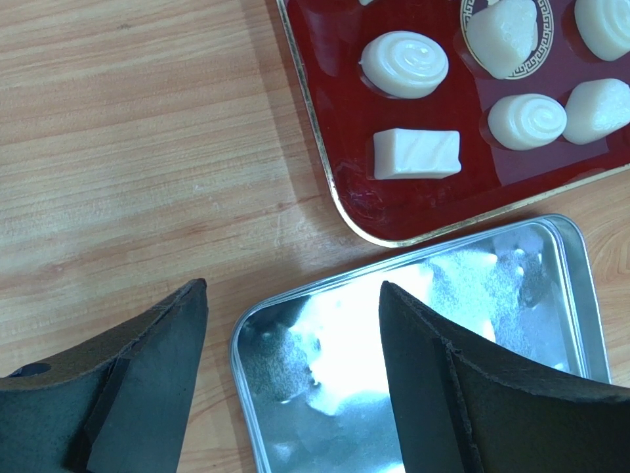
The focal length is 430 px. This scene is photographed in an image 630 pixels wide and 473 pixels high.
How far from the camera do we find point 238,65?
177 mm

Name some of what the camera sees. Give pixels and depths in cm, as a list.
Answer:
- shallow silver tin [510,286]: 22.1 cm

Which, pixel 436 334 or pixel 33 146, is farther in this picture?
pixel 33 146

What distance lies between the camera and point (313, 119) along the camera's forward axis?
0.547ft

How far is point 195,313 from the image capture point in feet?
0.423

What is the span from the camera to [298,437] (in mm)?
188

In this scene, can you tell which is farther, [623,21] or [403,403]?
[623,21]

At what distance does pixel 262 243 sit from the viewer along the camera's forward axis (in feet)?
0.598

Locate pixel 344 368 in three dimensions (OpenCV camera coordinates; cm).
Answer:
(1.3, 6.0, 19.4)

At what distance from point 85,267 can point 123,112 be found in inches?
2.45

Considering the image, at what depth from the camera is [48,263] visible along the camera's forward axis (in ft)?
0.514

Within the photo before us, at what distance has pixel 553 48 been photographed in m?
0.224

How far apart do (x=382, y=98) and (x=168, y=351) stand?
0.146 m

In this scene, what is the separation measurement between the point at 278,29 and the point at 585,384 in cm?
16.9

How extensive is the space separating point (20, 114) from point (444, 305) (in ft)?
0.649

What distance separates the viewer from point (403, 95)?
0.194 metres

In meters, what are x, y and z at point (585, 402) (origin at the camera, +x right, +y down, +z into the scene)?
(0.028, 0.017, 0.045)

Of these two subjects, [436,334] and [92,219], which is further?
[92,219]
